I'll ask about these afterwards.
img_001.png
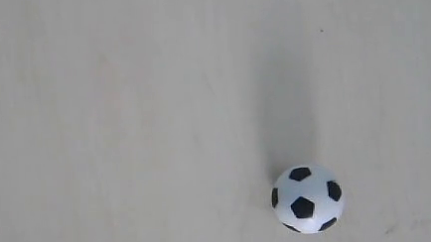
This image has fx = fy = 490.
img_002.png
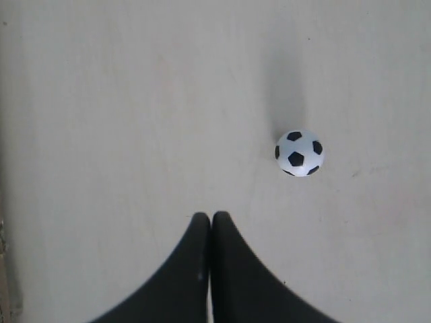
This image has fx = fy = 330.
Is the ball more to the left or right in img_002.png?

right

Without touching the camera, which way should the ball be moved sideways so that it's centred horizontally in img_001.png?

left

